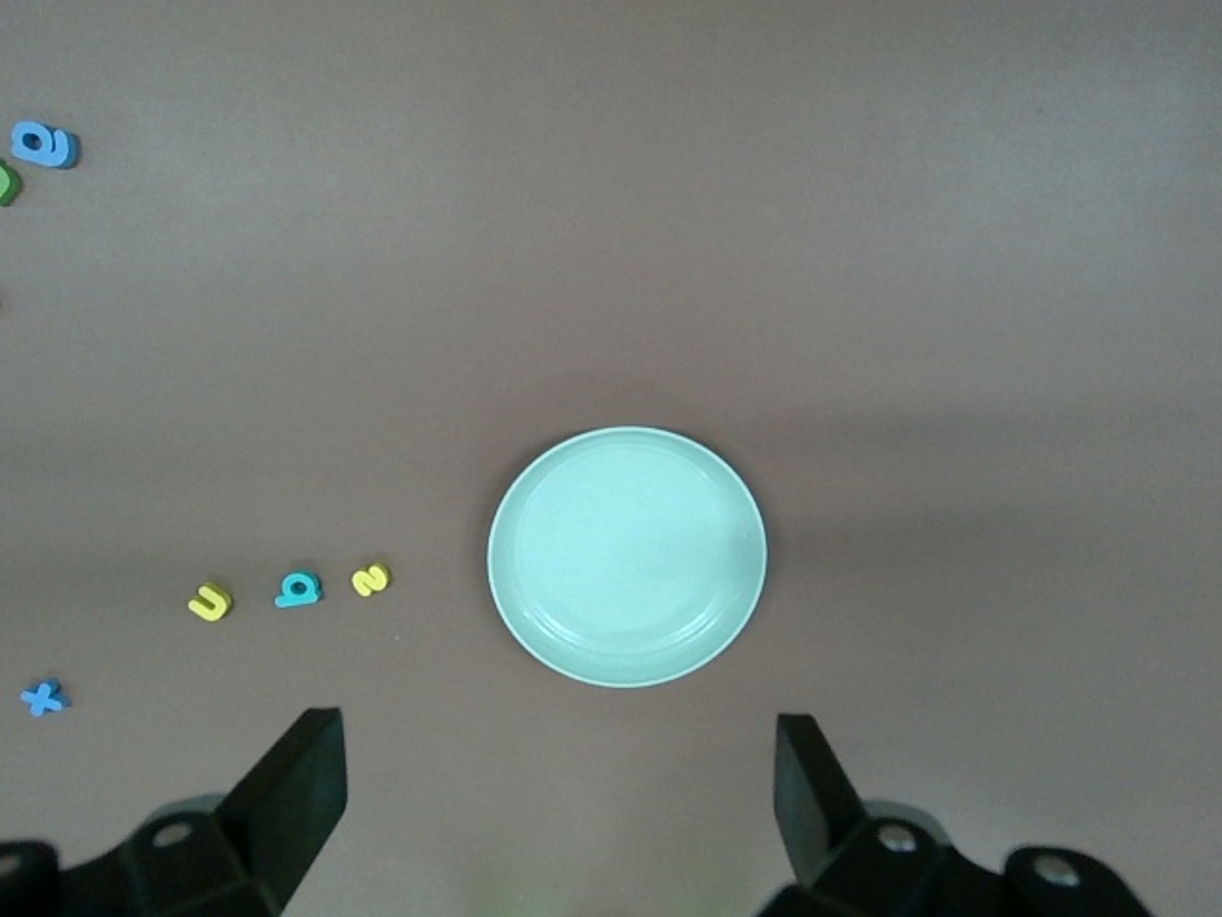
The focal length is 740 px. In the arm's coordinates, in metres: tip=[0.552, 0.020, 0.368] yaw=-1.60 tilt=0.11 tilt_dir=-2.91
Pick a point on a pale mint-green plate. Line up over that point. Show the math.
Pale mint-green plate: at (625, 545)
Spot straight below the gripper: (579, 437)
Gap right in the image ≈ 0.032 m
Gap up in the image ≈ -0.087 m
Image right, in the arm's axes = (cos(yaw), sin(yaw)) = (cos(-1.60), sin(-1.60)) = (-0.029, -1.000)
Image up, in the arm's axes = (-sin(yaw), cos(yaw)) = (1.000, -0.029)
Move = gap right · image right + gap up · image up = 0.032 · (-0.029, -1.000) + (-0.087) · (1.000, -0.029) = (-0.088, -0.029) m
New position = tip + move = (0.552, 0.020) + (-0.088, -0.029) = (0.464, -0.009) m
Length of the move = √((-0.088)² + (-0.029)²) = 0.093 m
Lined up already (within 0.02 m)? 0.093 ≥ 0.02, so no
